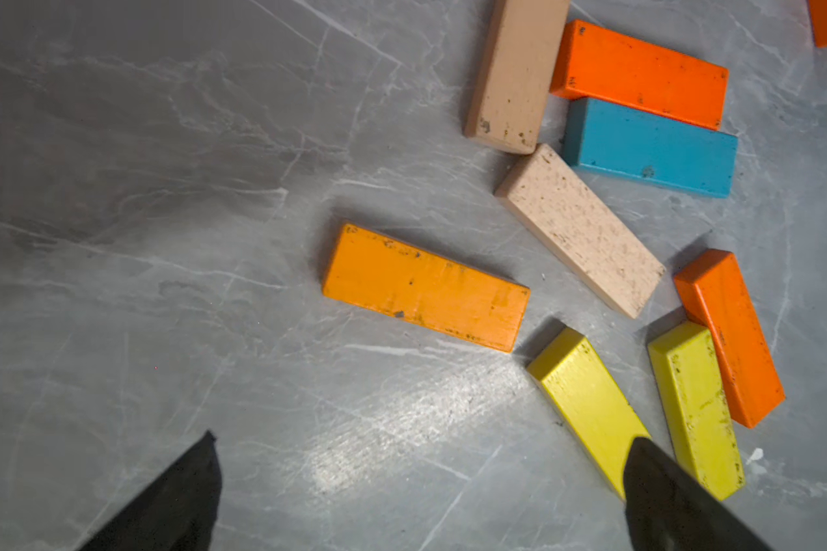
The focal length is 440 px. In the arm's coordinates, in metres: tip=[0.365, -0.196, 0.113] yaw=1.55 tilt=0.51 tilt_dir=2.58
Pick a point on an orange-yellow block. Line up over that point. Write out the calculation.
Orange-yellow block: pixel (390, 278)
Spot straight below the gripper: (365, 333)
Offset right in the picture ~ 0.007 m
Offset up in the picture ~ 0.024 m
Picture right, in the arm's axes = (cos(yaw), sin(yaw)) = (cos(1.55), sin(1.55)) = (0.021, 1.000)
Picture up, in the arm's axes = (-sin(yaw), cos(yaw)) = (-1.000, 0.021)
Move = offset right * picture right + offset up * picture up = 0.007 * (0.021, 1.000) + 0.024 * (-1.000, 0.021) = (-0.024, 0.008) m
Goal = tip + move = (0.365, -0.196) + (-0.024, 0.008) = (0.341, -0.188) m
Length of the move = sqrt((-0.024)**2 + 0.008**2) = 0.025 m
Lined up already (within 0.02 m)? 0.025 >= 0.02, so no
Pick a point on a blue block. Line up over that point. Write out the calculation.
Blue block: pixel (624, 142)
Spot straight below the gripper: (365, 333)
Offset right in the picture ~ 0.116 m
Offset up in the picture ~ 0.077 m
Picture right, in the arm's axes = (cos(yaw), sin(yaw)) = (cos(1.55), sin(1.55)) = (0.021, 1.000)
Picture up, in the arm's axes = (-sin(yaw), cos(yaw)) = (-1.000, 0.021)
Move = offset right * picture right + offset up * picture up = 0.116 * (0.021, 1.000) + 0.077 * (-1.000, 0.021) = (-0.075, 0.118) m
Goal = tip + move = (0.365, -0.196) + (-0.075, 0.118) = (0.290, -0.078) m
Length of the move = sqrt((-0.075)**2 + 0.118**2) = 0.140 m
Lined up already (within 0.02 m)? 0.140 >= 0.02, so no
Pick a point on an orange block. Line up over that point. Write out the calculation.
Orange block: pixel (710, 285)
Spot straight below the gripper: (365, 333)
Offset right in the picture ~ 0.171 m
Offset up in the picture ~ 0.013 m
Picture right, in the arm's axes = (cos(yaw), sin(yaw)) = (cos(1.55), sin(1.55)) = (0.021, 1.000)
Picture up, in the arm's axes = (-sin(yaw), cos(yaw)) = (-1.000, 0.021)
Move = offset right * picture right + offset up * picture up = 0.171 * (0.021, 1.000) + 0.013 * (-1.000, 0.021) = (-0.009, 0.171) m
Goal = tip + move = (0.365, -0.196) + (-0.009, 0.171) = (0.356, -0.025) m
Length of the move = sqrt((-0.009)**2 + 0.171**2) = 0.171 m
Lined up already (within 0.02 m)? 0.171 >= 0.02, so no
